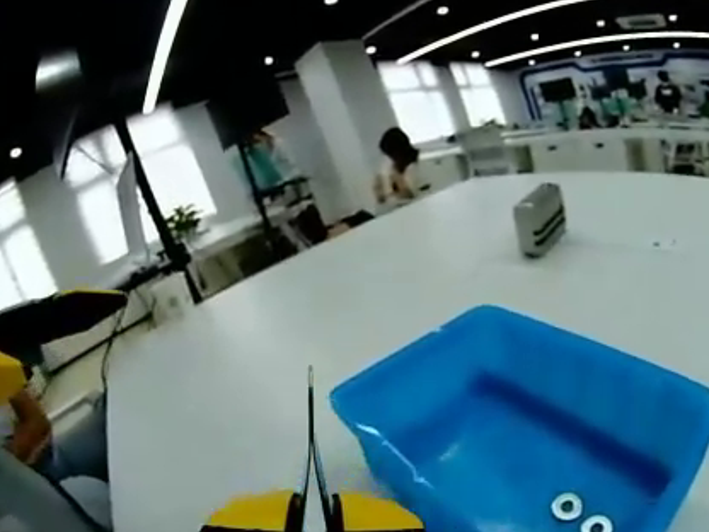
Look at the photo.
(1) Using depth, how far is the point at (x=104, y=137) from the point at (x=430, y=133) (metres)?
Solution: About 4.64 meters, straight-line.
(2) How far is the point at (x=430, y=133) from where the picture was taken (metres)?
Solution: The depth is 5.43 meters.
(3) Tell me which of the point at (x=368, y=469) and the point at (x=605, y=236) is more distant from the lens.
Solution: The point at (x=605, y=236) lies farther out.
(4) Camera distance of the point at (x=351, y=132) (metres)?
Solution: Estimated at 3.97 meters.
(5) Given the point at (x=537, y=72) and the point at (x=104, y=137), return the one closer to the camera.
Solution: The point at (x=104, y=137) is nearer.
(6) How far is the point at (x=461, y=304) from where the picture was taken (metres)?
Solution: 0.35 meters or so.
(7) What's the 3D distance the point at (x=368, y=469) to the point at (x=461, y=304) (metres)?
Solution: 0.21 meters
